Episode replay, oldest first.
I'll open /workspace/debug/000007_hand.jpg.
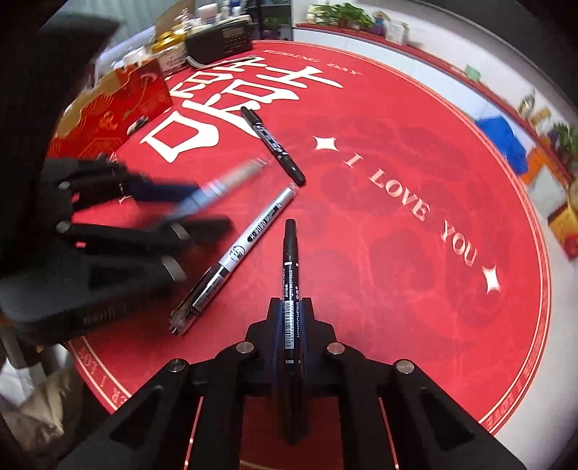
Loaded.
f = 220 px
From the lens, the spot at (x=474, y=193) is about 6.6 inches away.
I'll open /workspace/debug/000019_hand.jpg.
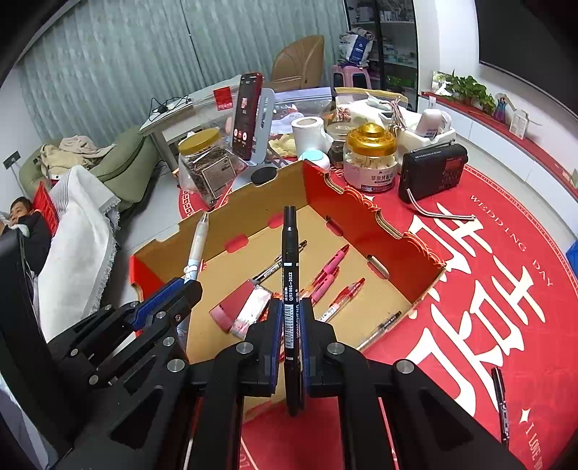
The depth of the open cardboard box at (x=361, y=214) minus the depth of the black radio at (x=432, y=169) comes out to -1.9 inches.
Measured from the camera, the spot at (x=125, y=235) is 46.6 inches away.
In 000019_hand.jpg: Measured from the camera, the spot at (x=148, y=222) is 48.0 inches away.
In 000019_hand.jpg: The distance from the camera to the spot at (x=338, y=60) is 65.6 inches.
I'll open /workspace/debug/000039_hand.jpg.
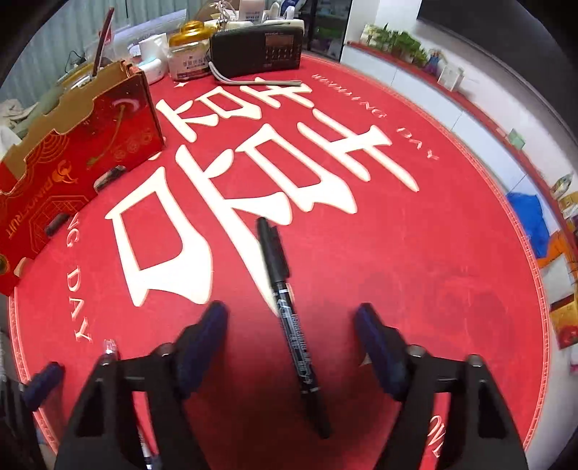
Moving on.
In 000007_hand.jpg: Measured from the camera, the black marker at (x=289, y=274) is 5.0 inches away.
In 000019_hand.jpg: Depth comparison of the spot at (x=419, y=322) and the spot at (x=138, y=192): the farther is the spot at (x=138, y=192).
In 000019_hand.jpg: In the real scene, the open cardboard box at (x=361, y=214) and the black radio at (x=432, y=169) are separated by 7.1 inches, point to point.
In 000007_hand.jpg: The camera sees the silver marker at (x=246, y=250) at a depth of 5.5 inches.
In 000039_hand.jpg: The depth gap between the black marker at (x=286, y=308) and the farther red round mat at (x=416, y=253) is 1.3 inches.
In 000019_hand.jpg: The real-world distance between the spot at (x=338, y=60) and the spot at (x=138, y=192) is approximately 88.2 inches.
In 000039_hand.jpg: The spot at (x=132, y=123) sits 5.3 inches from the camera.
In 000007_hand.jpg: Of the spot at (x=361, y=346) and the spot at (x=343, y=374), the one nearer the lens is the spot at (x=343, y=374).
